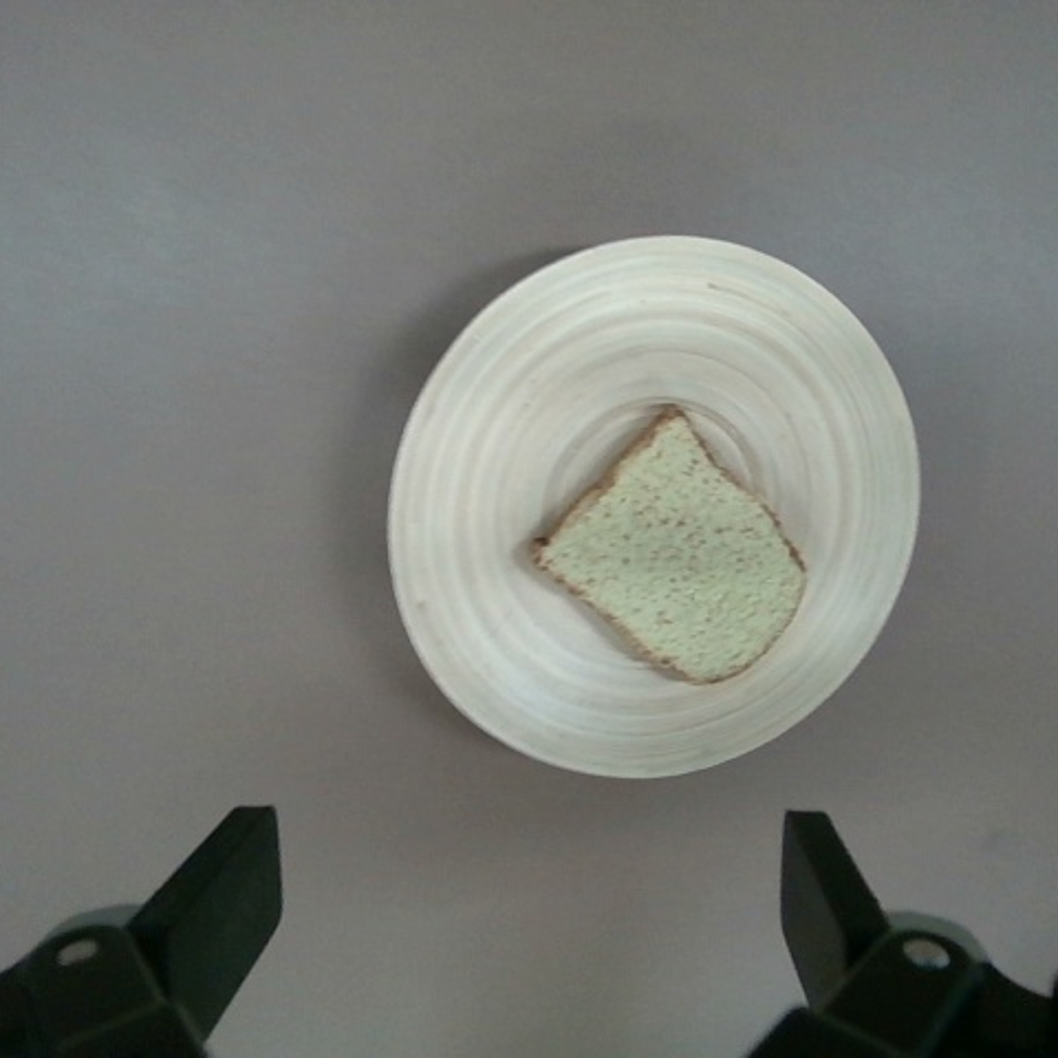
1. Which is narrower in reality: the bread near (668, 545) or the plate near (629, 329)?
bread
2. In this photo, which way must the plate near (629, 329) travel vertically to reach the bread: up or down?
down
